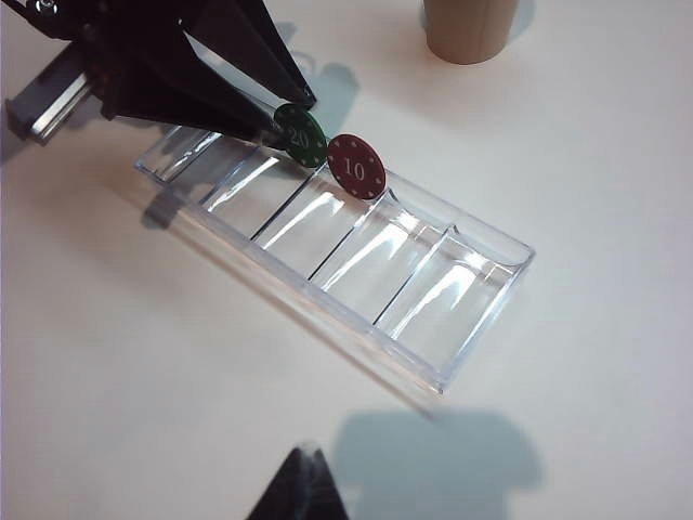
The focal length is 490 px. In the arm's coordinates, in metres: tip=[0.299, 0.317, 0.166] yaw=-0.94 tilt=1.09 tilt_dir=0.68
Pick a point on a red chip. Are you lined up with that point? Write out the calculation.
Red chip: pixel (354, 163)
Spot straight below the gripper: (365, 505)
Offset right in the picture ≈ -0.003 m
Offset up in the picture ≈ 0.157 m
Picture right, in the arm's axes = (cos(yaw), sin(yaw)) = (cos(-0.94), sin(-0.94)) = (0.590, -0.808)
Picture up, in the arm's axes = (-sin(yaw), cos(yaw)) = (0.808, 0.590)
Move = offset right · picture right + offset up · picture up = -0.003 · (0.590, -0.808) + 0.157 · (0.808, 0.590) = (0.125, 0.095) m
New position = tip + move = (0.299, 0.317) + (0.125, 0.095) = (0.424, 0.412) m
Distance to move = √(0.125² + 0.095²) = 0.157 m
Lined up (within 0.02 m)? 0.157 ≥ 0.02, so no
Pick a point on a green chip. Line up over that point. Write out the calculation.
Green chip: pixel (306, 148)
Spot straight below the gripper: (365, 505)
Offset right in the picture ≈ -0.031 m
Offset up in the picture ≈ 0.176 m
Picture right, in the arm's axes = (cos(yaw), sin(yaw)) = (cos(-0.94), sin(-0.94)) = (0.590, -0.808)
Picture up, in the arm's axes = (-sin(yaw), cos(yaw)) = (0.808, 0.590)
Move = offset right · picture right + offset up · picture up = -0.031 · (0.590, -0.808) + 0.176 · (0.808, 0.590) = (0.124, 0.129) m
New position = tip + move = (0.299, 0.317) + (0.124, 0.129) = (0.423, 0.446) m
Distance to move = √(0.124² + 0.129²) = 0.179 m
Lined up before moving (within 0.02 m)? 0.179 ≥ 0.02, so no
